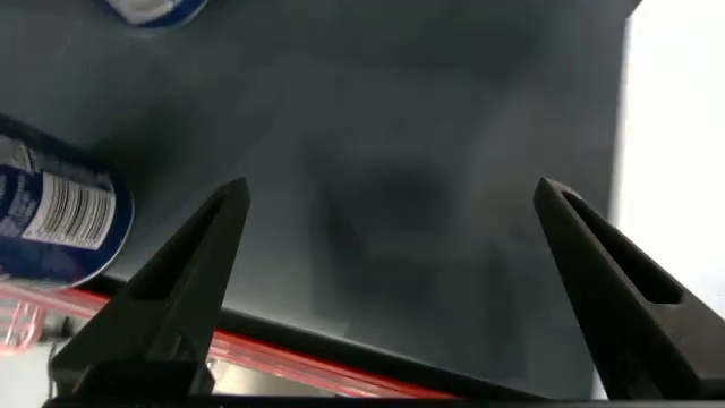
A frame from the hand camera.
which is deeper the spot at (67, 248) or the spot at (22, 60)
Answer in a sentence.
Answer: As for the spot at (67, 248) and the spot at (22, 60), the farther away is the spot at (22, 60).
depth from camera for the spot at (274, 275)
Answer in a sentence.
Answer: From the viewpoint of this photo, the spot at (274, 275) is 17.1 cm away.
Out of the spot at (554, 297) and the spot at (457, 47), which one is the farther away? Answer in a sentence.
Answer: Comparing how far the spot at (554, 297) and the spot at (457, 47) are from the camera, the farther is the spot at (457, 47).
